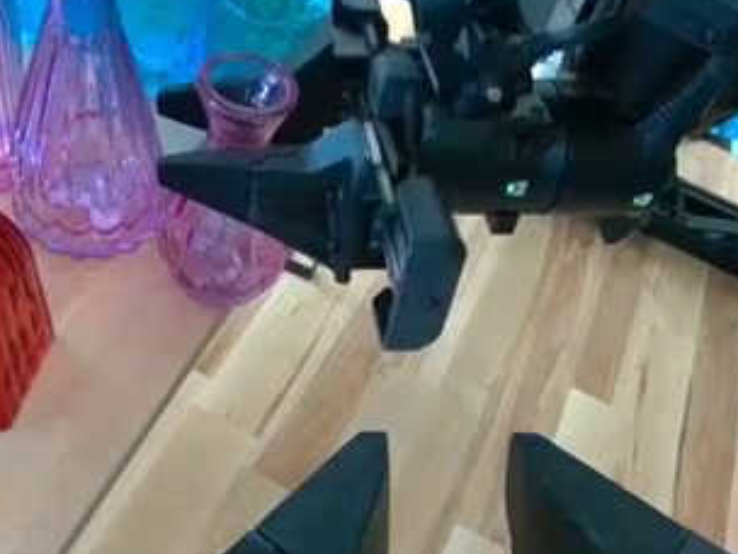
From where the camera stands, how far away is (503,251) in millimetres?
647

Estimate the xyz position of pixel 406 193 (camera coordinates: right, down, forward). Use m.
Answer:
(0.013, -0.027, 0.261)

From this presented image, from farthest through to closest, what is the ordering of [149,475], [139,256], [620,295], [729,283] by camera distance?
[729,283] > [620,295] > [149,475] > [139,256]

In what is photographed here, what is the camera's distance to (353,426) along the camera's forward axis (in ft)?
1.662

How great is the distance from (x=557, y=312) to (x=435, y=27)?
15.05 inches

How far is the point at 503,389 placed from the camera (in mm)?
555

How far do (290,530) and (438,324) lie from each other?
0.203m

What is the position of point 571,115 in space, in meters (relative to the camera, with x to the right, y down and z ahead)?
(0.080, -0.063, 0.311)

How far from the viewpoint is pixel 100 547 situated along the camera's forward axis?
0.420 metres

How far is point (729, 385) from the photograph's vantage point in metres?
0.611

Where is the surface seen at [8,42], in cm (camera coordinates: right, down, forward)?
(-15.0, -9.7, 33.7)

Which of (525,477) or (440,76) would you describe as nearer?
(525,477)

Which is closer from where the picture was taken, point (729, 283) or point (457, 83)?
point (457, 83)

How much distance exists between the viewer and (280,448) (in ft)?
1.591

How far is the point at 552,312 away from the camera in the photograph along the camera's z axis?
61.6 cm

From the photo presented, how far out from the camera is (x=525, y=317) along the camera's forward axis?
606 millimetres

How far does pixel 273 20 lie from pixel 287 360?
230mm

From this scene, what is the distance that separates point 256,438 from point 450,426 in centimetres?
13.1

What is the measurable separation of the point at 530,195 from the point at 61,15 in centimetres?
19.1

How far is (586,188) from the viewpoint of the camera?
12.63 inches

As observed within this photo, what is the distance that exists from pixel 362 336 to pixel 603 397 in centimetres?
18.4

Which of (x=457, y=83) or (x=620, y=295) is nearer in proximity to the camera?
(x=457, y=83)

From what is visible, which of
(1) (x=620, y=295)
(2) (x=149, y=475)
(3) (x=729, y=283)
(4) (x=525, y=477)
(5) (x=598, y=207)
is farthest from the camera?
(3) (x=729, y=283)
